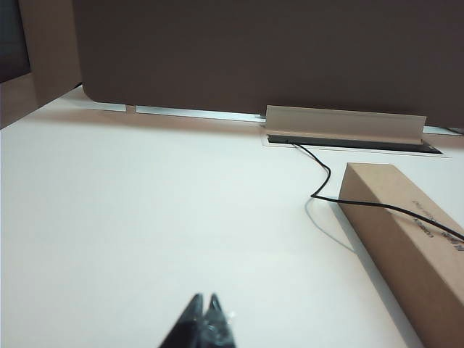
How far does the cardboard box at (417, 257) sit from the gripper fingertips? 262mm
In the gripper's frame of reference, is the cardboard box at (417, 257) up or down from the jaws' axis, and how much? down 127mm
